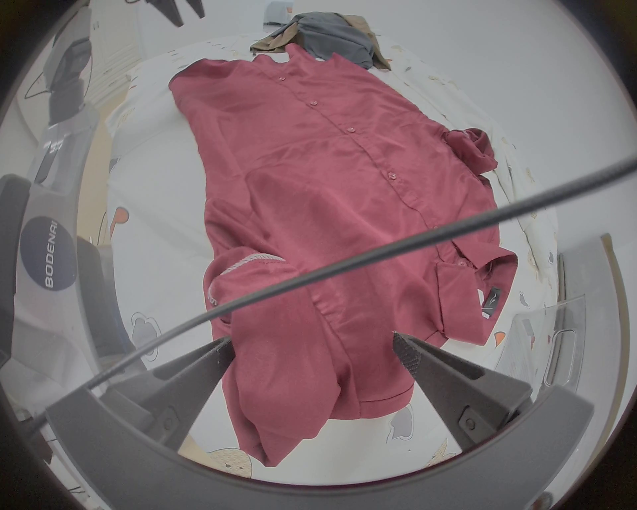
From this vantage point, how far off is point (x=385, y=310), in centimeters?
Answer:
About 11.5 centimeters
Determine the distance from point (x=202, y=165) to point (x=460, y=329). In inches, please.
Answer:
About 13.5 inches
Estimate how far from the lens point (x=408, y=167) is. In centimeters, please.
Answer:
About 22.2 centimeters
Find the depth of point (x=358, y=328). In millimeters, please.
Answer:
About 118 millimeters
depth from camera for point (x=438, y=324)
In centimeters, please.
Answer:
About 15.3 centimeters
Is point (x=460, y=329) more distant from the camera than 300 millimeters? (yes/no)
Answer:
No
